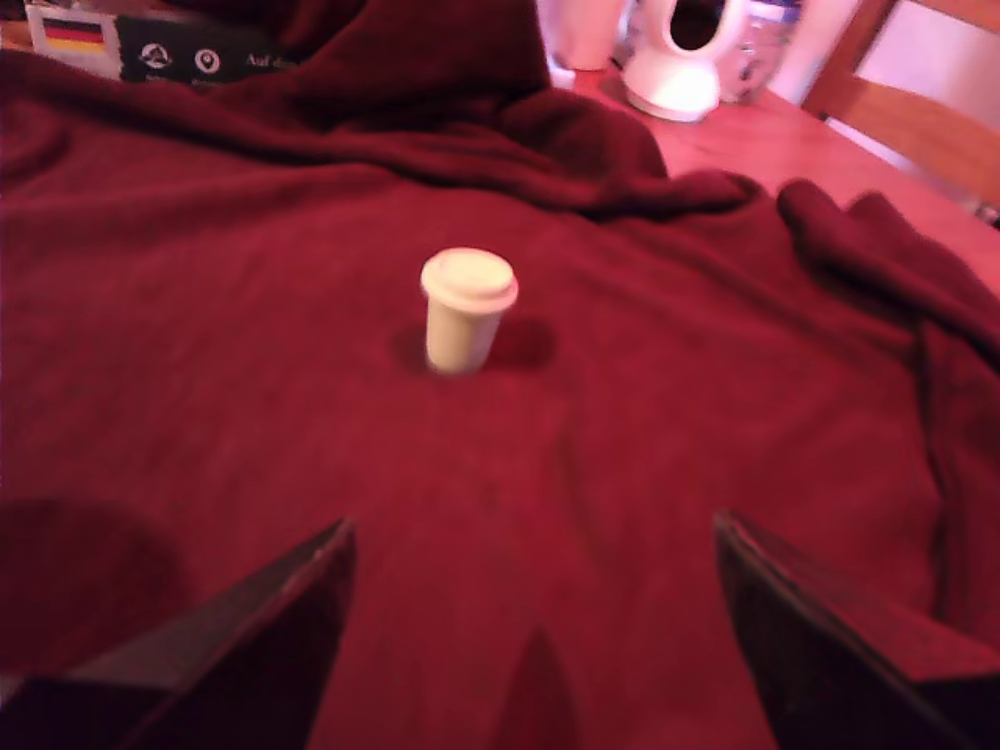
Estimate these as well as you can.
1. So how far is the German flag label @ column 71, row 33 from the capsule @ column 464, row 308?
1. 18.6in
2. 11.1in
2
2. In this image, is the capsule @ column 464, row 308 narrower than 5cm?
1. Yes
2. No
1
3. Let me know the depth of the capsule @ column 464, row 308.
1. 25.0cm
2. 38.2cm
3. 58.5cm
1
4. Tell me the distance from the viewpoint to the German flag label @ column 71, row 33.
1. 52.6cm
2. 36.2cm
2
